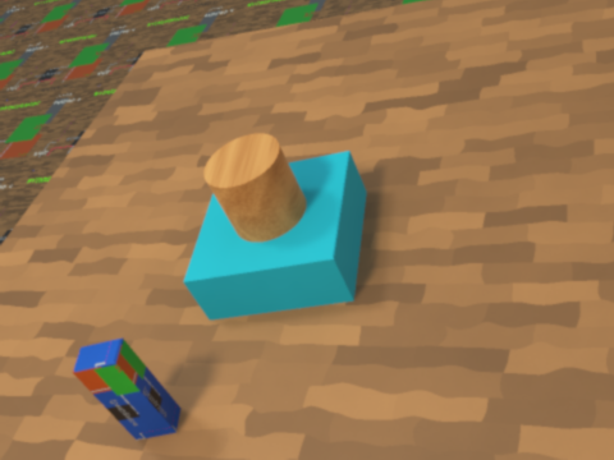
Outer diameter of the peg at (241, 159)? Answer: 3.9 cm
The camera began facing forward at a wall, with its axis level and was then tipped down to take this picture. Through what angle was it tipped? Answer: 39°
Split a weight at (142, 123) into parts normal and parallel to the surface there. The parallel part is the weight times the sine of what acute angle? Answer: 0°
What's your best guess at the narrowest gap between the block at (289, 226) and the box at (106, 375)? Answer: 5.2 cm
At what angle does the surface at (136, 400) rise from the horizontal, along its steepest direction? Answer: 90°
